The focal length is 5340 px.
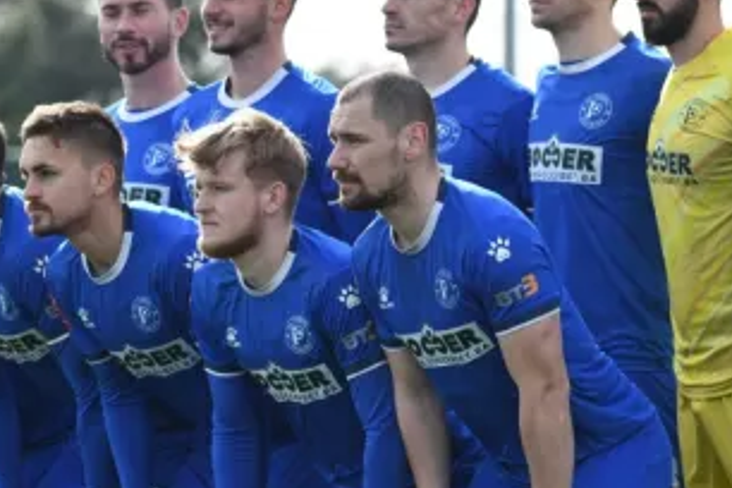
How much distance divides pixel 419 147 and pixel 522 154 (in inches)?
132

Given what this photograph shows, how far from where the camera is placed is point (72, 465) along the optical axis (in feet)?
63.2

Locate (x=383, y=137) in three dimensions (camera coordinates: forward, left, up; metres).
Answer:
(15.59, -0.05, 0.31)

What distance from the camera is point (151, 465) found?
714 inches

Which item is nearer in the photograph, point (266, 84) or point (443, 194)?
point (443, 194)

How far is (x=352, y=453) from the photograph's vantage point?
1726cm

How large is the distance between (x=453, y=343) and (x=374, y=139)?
26.8 inches

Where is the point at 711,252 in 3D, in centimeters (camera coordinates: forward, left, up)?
(1770, -114, -3)

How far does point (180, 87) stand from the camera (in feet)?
67.6

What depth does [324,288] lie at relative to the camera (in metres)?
16.6

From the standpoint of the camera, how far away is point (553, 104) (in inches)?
729

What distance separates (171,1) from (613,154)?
277cm

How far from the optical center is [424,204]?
621 inches

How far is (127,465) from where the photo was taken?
58.3 feet

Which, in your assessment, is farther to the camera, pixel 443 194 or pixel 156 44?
pixel 156 44

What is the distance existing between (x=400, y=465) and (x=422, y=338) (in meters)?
0.53

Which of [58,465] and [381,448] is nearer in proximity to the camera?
[381,448]

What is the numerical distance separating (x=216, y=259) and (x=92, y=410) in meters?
1.58

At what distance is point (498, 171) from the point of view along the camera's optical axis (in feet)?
62.4

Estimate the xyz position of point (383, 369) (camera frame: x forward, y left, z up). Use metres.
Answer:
(16.44, -0.06, -0.39)

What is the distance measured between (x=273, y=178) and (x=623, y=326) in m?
2.02
